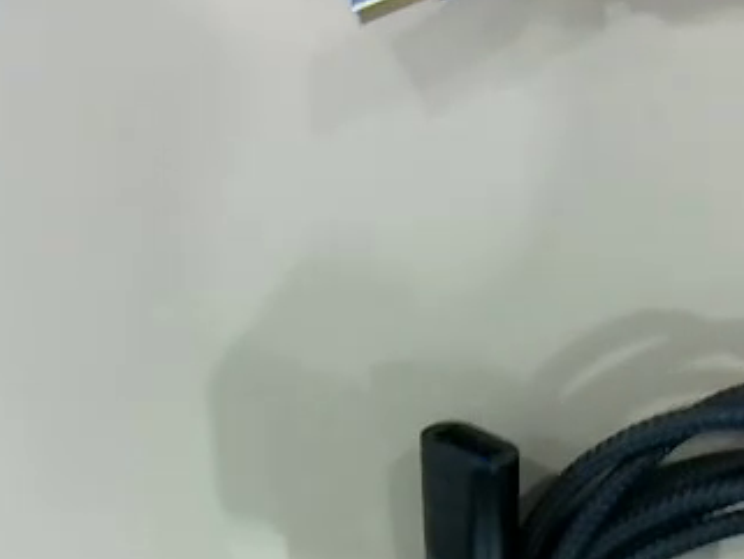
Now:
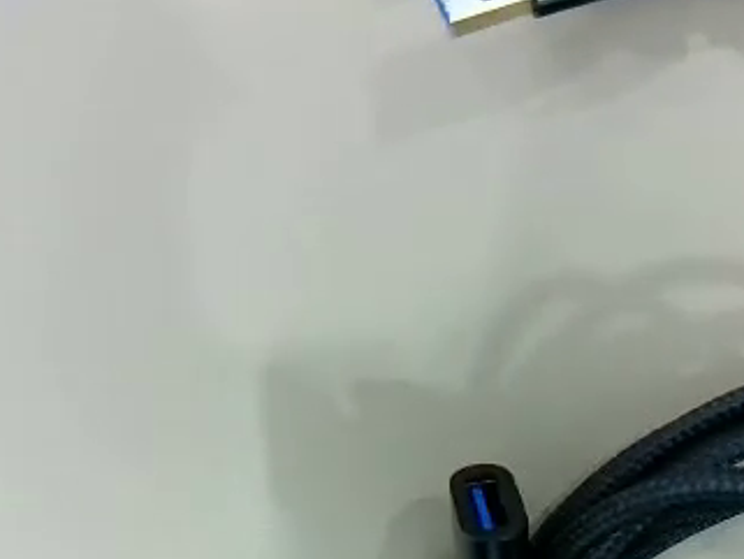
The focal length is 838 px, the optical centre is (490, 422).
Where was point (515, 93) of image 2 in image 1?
[439, 74]
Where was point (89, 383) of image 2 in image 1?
[66, 370]
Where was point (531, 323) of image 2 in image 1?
[468, 294]
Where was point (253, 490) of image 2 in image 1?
[219, 465]
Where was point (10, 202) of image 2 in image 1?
out of view
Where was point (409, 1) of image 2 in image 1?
out of view
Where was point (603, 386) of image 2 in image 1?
[543, 353]
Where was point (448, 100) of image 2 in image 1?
[376, 85]
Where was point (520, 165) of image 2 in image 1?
[448, 142]
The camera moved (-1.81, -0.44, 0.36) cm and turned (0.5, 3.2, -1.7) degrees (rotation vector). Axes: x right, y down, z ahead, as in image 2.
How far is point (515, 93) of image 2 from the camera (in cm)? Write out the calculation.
In image 1: (439, 74)
Lens distortion: too large to triangulate
Depth by eye ≈ 12.7 cm
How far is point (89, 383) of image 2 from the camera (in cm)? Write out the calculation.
In image 1: (66, 370)
Lens distortion: too large to triangulate
Depth by eye ≈ 14.4 cm
